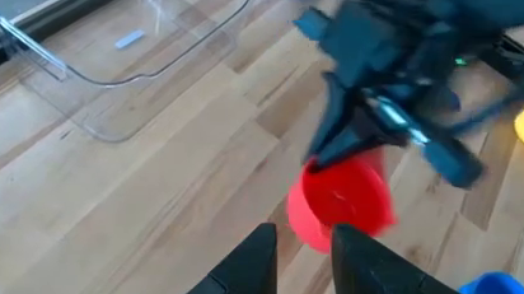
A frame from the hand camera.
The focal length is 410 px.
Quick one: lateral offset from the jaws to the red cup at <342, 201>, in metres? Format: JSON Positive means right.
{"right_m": 0.045}

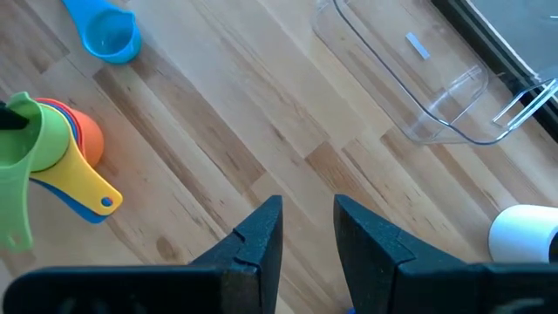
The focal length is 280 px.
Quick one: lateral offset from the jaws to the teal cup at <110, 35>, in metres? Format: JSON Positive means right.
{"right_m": -0.225}

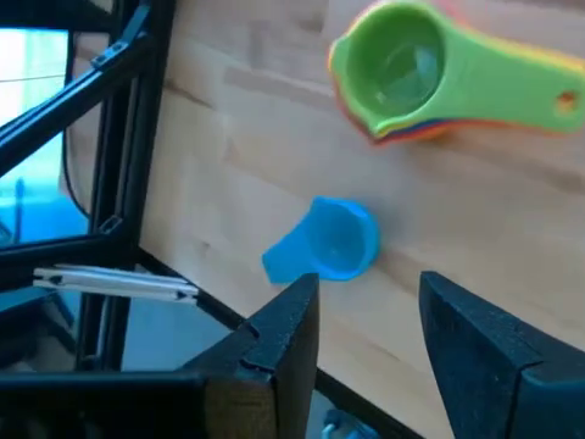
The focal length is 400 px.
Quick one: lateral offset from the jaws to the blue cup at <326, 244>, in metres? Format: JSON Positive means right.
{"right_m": -0.019}

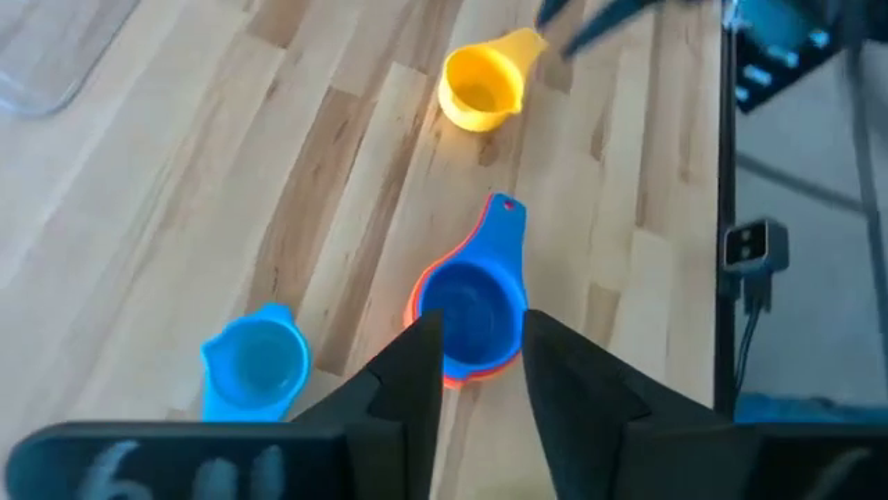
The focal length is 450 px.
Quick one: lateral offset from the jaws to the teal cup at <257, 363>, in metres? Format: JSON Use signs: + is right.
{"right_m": -0.140}

